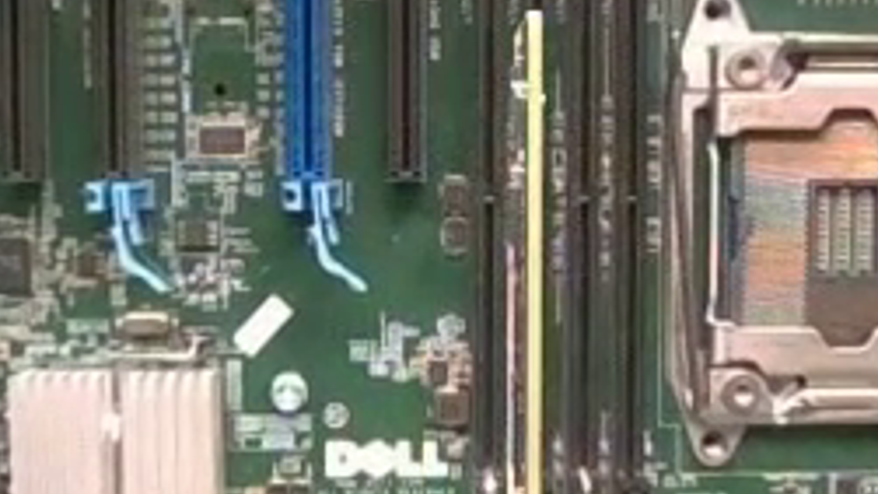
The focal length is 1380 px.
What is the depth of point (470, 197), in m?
0.300
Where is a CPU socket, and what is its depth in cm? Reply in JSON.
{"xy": [844, 166], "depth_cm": 29.8}
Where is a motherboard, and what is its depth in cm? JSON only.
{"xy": [634, 268], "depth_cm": 29.9}
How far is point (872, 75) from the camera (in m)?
0.295
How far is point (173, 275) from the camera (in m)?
0.300
